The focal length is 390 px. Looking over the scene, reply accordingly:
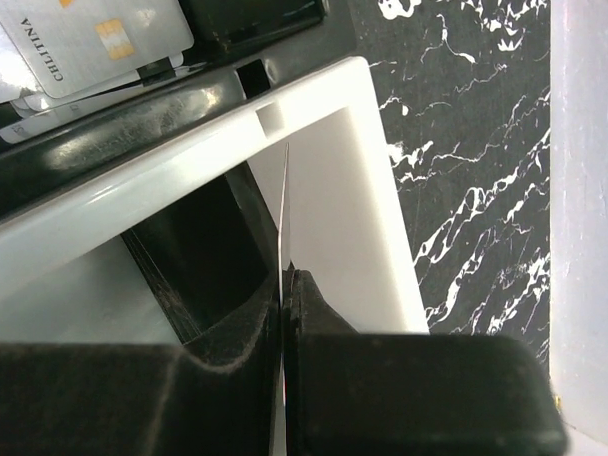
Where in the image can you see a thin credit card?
(286,208)

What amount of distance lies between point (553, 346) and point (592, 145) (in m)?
0.271

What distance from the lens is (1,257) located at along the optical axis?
0.066 m

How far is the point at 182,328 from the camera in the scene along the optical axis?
0.169 meters

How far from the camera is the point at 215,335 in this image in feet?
0.270

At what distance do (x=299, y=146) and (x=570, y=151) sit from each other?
1.217 feet

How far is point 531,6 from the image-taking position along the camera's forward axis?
0.298m

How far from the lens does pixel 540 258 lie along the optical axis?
0.407 meters

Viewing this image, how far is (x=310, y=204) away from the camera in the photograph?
0.468 ft

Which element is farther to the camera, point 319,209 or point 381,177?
point 319,209

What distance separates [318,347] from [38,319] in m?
0.142

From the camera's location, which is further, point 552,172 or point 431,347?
point 552,172

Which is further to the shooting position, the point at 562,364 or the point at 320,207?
the point at 562,364

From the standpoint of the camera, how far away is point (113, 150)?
0.075 metres

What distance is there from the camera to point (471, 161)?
29.1cm

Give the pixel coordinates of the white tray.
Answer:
(317, 118)

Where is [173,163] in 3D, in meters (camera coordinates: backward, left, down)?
(-0.080, 0.026, -0.013)

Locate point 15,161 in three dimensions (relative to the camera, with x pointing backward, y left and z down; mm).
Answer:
(-66, 48, -11)

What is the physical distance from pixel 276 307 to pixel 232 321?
0.014 m
